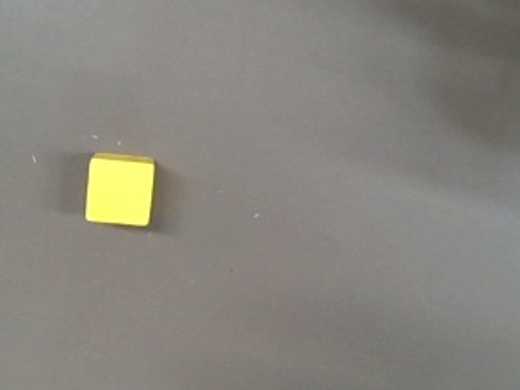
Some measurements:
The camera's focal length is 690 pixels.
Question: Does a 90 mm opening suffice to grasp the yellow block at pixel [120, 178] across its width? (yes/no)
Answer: yes

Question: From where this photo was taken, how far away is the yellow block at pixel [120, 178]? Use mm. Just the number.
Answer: 538

